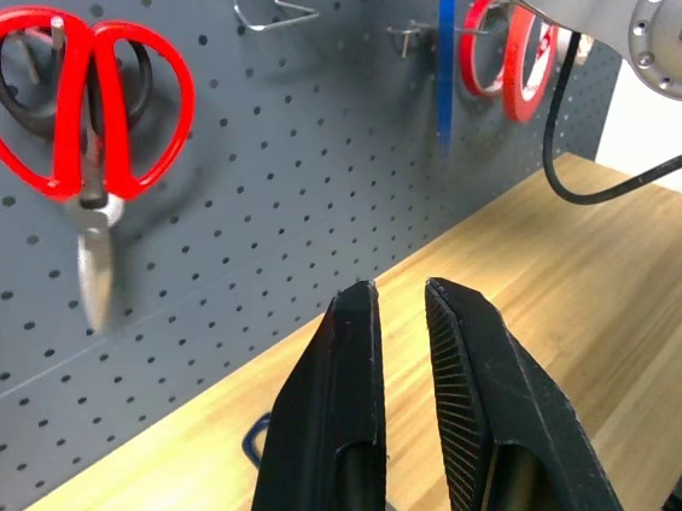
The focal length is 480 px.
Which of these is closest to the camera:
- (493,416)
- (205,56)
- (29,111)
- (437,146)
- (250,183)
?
(493,416)

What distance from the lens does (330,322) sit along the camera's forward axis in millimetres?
81

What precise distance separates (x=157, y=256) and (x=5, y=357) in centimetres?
10.0

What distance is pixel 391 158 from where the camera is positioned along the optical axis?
1.339 ft

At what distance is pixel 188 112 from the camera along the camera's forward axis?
0.24m

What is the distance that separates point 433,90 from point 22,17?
0.29 meters

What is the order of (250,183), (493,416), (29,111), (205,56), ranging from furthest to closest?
(250,183), (205,56), (29,111), (493,416)

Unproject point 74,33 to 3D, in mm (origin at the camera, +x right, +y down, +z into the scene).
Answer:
(-109, -91, 195)

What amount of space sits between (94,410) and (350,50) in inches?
12.14

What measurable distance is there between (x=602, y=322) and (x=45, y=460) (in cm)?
45.0

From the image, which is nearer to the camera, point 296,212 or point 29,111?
point 29,111

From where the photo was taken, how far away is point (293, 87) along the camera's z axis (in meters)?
0.31

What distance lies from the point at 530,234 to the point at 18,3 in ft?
1.54

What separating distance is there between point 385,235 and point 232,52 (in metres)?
0.23

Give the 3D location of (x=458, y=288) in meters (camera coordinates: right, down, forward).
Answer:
(0.022, 0.006, 0.090)

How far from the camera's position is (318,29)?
0.30 meters

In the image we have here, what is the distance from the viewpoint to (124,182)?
23.0 centimetres

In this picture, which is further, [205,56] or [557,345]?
[557,345]

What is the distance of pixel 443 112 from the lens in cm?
40.7

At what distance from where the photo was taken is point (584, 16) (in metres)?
0.19

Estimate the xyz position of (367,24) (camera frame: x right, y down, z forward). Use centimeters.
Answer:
(1.8, -16.0, 32.7)

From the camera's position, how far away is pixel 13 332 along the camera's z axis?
0.891 ft

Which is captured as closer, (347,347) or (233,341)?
(347,347)
